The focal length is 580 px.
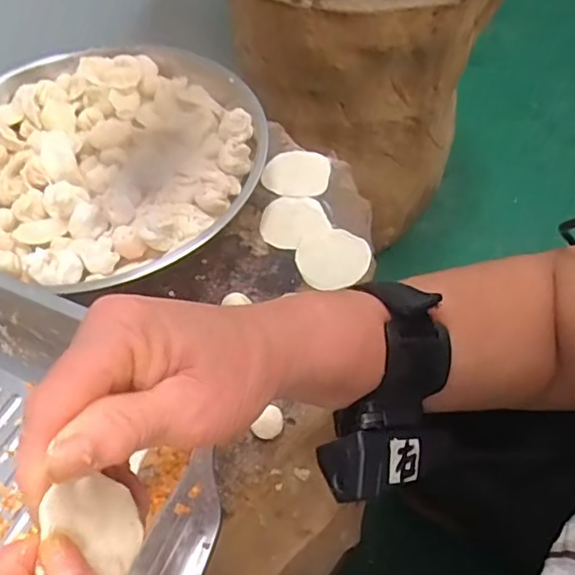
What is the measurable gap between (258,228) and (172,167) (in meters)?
0.08

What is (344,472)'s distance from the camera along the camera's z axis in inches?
10.40

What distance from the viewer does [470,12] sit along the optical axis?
67.8 centimetres

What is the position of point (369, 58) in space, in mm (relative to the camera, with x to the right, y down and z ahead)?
(88, -245, 636)

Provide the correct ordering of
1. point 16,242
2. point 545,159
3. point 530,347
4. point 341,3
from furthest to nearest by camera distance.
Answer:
point 545,159 > point 341,3 > point 16,242 > point 530,347

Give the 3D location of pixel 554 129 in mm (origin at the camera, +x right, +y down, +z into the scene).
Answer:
(527, -311, 1151)

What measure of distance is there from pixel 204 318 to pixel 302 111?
568mm

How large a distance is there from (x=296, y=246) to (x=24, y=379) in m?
0.21

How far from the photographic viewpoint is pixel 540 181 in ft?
3.59

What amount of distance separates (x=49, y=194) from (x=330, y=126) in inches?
15.48

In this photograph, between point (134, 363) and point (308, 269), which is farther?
point (308, 269)

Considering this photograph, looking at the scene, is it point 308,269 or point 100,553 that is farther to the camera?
point 308,269

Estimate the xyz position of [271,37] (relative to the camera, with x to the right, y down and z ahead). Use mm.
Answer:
(-17, -271, 648)

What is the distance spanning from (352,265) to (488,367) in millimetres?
167

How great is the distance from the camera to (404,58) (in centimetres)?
65.7

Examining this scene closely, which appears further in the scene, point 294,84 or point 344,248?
point 294,84

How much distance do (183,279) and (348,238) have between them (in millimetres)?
130

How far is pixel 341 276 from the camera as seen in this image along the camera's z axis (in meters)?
0.43

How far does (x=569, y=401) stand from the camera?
1.088ft

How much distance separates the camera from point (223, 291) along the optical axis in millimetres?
426

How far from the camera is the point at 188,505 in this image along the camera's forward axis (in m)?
0.27

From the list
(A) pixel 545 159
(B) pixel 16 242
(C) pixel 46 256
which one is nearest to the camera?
(C) pixel 46 256

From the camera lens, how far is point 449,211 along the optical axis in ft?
3.46
